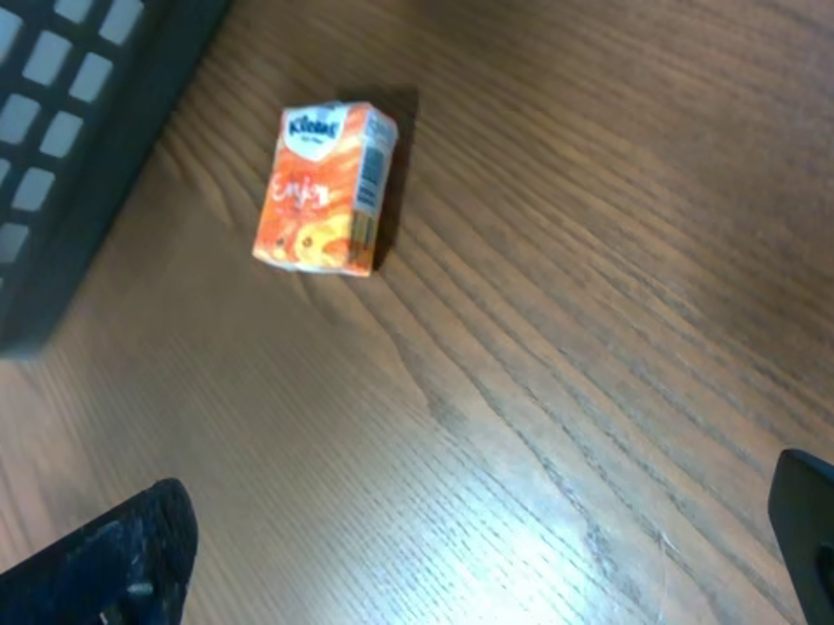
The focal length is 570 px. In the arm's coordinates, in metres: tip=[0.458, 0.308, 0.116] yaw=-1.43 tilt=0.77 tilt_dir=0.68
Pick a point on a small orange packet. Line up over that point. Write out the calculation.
Small orange packet: at (336, 144)
Going straight down, the gripper lands at: (619, 473)
Offset right in the picture ≈ -0.111 m
Offset up in the picture ≈ 0.138 m
Picture right, in the arm's axes = (cos(yaw), sin(yaw)) = (cos(-1.43), sin(-1.43)) = (0.140, -0.990)
Picture up, in the arm's axes = (-sin(yaw), cos(yaw)) = (0.990, 0.140)
Move = offset right × picture right + offset up × picture up = -0.111 × (0.140, -0.990) + 0.138 × (0.990, 0.140) = (0.121, 0.129) m
Goal = tip + move = (0.458, 0.308) + (0.121, 0.129) = (0.579, 0.437) m
Length of the move = √(0.121² + 0.129²) = 0.177 m
Lined up to begin with (within 0.02 m)? 0.177 ≥ 0.02, so no
